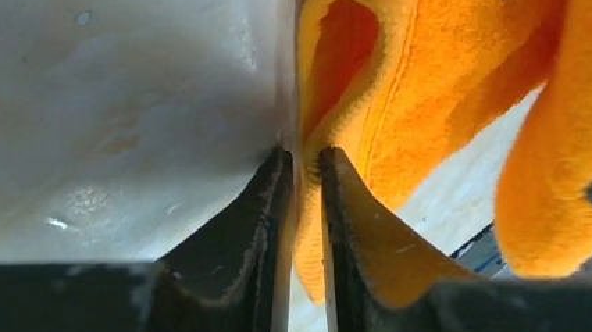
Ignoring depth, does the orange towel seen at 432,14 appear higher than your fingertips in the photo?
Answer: yes
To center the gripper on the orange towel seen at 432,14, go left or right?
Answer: right
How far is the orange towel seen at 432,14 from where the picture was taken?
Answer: ~138 mm
